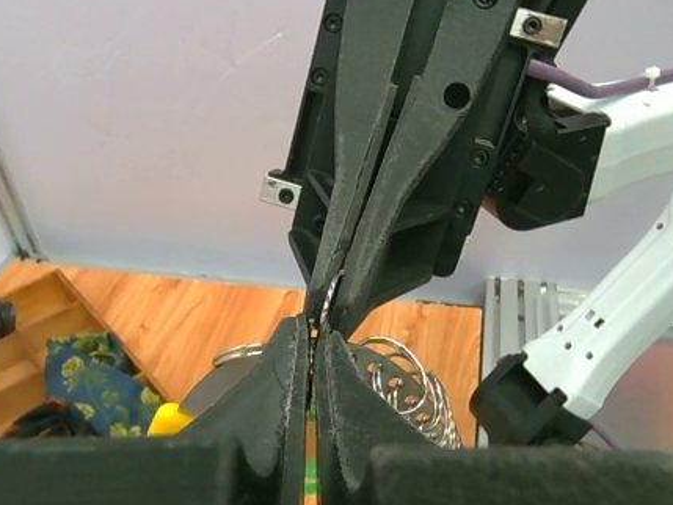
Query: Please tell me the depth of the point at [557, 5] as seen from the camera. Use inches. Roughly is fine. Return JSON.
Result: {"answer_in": 11}
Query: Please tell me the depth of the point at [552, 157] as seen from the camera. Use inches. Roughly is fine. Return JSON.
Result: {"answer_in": 12}
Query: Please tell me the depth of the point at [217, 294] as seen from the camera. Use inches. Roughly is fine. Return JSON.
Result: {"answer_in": 33}
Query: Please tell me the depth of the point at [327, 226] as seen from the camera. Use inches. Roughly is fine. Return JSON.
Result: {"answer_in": 6}
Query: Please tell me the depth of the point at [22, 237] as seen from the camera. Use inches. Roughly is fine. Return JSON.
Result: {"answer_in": 38}
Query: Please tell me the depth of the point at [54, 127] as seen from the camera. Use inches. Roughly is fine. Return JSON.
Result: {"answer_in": 33}
